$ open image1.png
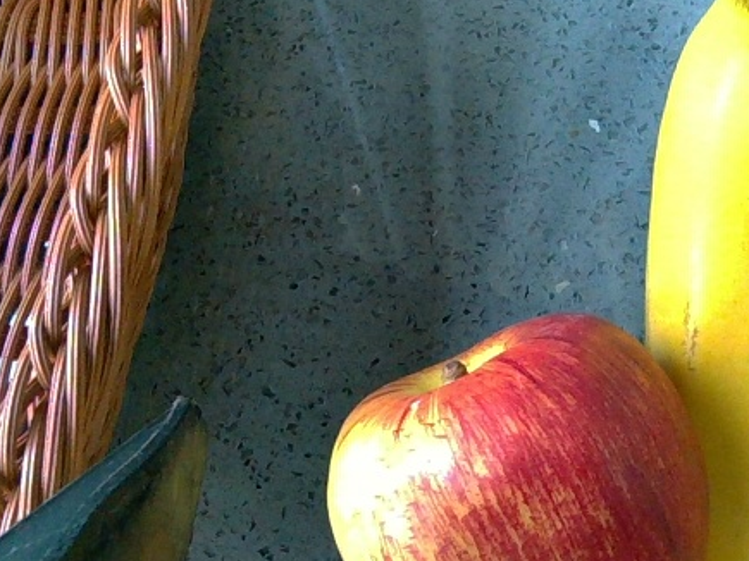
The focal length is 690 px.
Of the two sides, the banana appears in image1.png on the right.
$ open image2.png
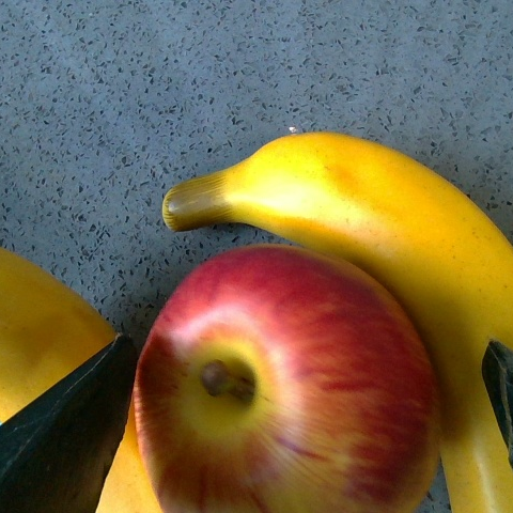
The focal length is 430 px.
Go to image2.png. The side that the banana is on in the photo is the right.
